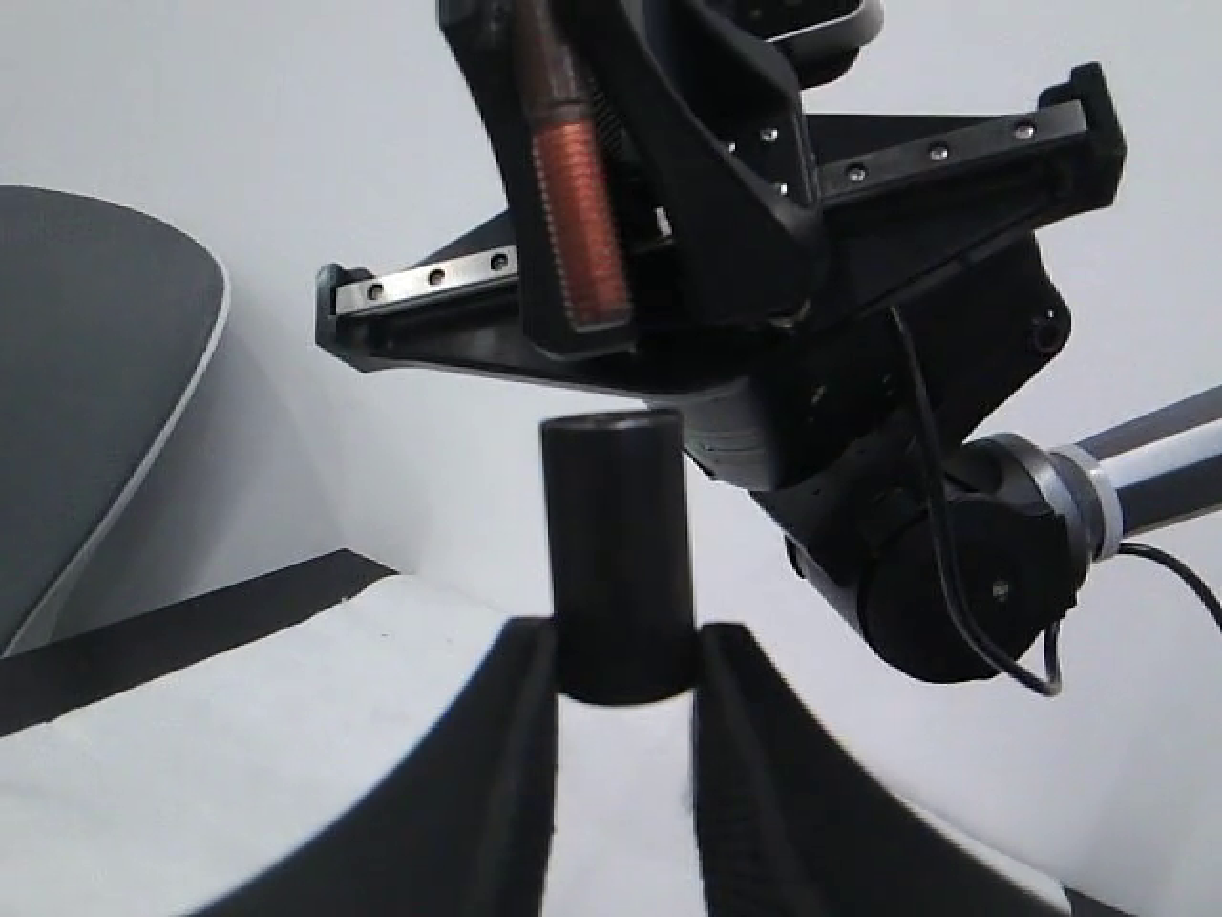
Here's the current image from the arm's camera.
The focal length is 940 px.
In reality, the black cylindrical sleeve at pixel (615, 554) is 1.7 cm wide.
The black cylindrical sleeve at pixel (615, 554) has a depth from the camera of 11.0 cm.
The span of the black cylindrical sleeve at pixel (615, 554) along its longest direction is 3.4 cm.
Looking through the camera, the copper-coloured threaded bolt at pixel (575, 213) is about 13.9 cm away.
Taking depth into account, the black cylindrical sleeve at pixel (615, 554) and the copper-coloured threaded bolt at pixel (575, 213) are 5.5 cm apart.
